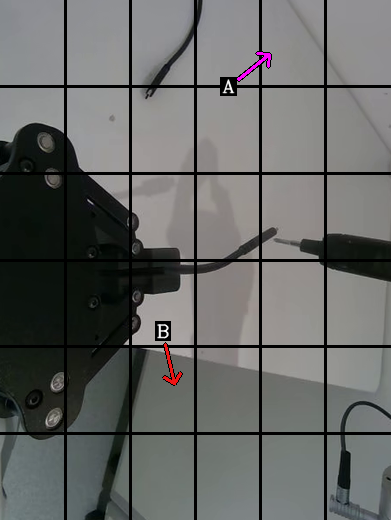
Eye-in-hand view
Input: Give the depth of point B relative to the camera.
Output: 101.7cm.
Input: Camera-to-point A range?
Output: 44.7cm.
